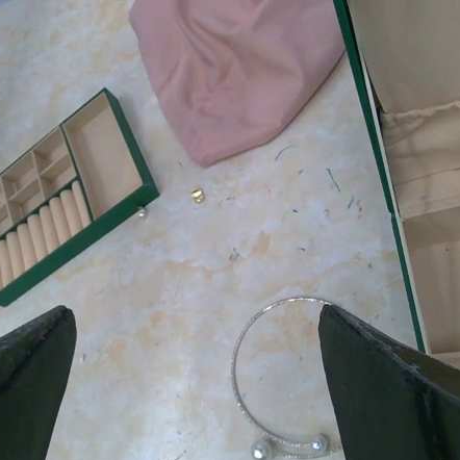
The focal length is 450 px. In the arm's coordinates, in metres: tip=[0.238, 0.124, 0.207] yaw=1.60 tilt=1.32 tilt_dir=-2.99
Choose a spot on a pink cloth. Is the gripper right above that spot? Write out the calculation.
Pink cloth: pixel (239, 56)
Spot straight below the gripper: (330, 387)
Error right in the picture ≈ -0.041 m
Error up in the picture ≈ 0.294 m
Picture right, in the arm's axes = (cos(yaw), sin(yaw)) = (cos(1.60), sin(1.60)) = (-0.029, 1.000)
Picture up, in the arm's axes = (-sin(yaw), cos(yaw)) = (-1.000, -0.029)
Move = error right × picture right + error up × picture up = -0.041 × (-0.029, 1.000) + 0.294 × (-1.000, -0.029) = (-0.293, -0.050) m
New position = tip + move = (0.238, 0.124) + (-0.293, -0.050) = (-0.055, 0.074) m
Distance to move = √((-0.293)² + (-0.050)²) = 0.297 m
Lined up (within 0.02 m)? 0.297 ≥ 0.02, so no
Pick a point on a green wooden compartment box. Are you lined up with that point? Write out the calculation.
Green wooden compartment box: pixel (77, 184)
Spot straight below the gripper: (330, 387)
Error right in the picture ≈ -0.231 m
Error up in the picture ≈ 0.215 m
Picture right, in the arm's axes = (cos(yaw), sin(yaw)) = (cos(1.60), sin(1.60)) = (-0.029, 1.000)
Picture up, in the arm's axes = (-sin(yaw), cos(yaw)) = (-1.000, -0.029)
Move = error right × picture right + error up × picture up = -0.231 × (-0.029, 1.000) + 0.215 × (-1.000, -0.029) = (-0.208, -0.237) m
New position = tip + move = (0.238, 0.124) + (-0.208, -0.237) = (0.030, -0.113) m
Distance to move = √((-0.208)² + (-0.237)²) = 0.315 m
Lined up (within 0.02 m)? 0.315 ≥ 0.02, so no
